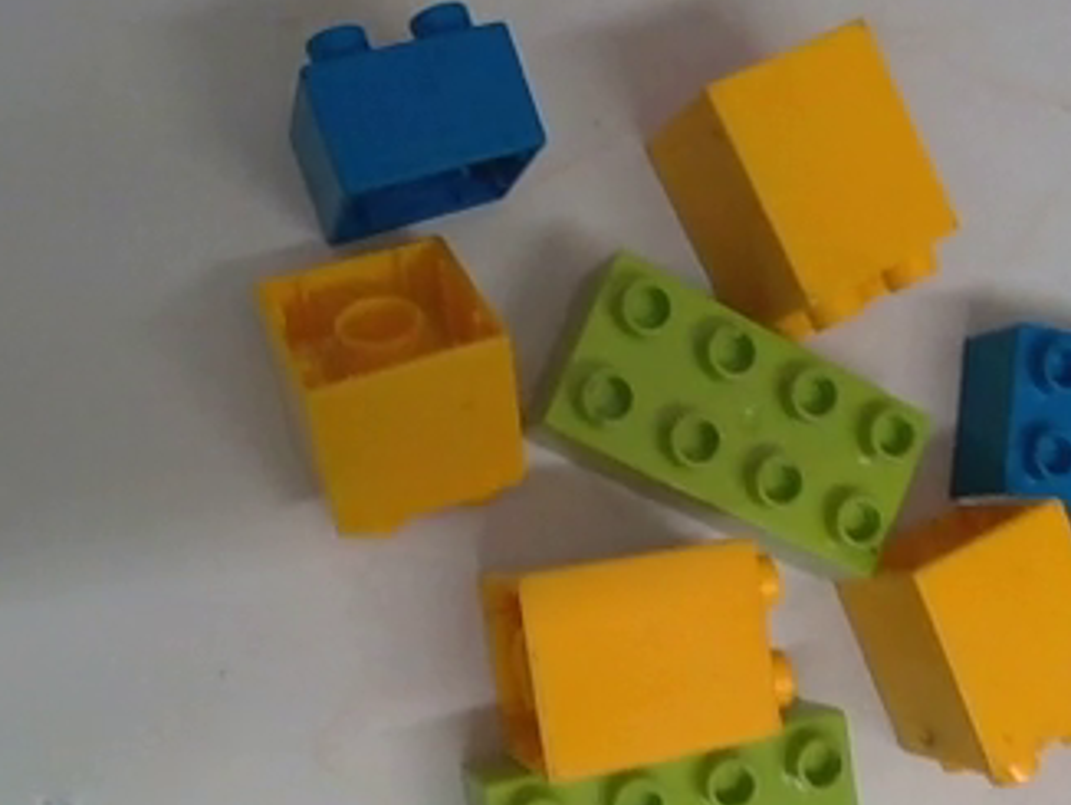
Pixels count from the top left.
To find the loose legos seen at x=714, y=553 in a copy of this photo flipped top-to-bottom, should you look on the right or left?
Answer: Right.
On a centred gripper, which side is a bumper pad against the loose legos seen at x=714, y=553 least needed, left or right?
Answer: Left.
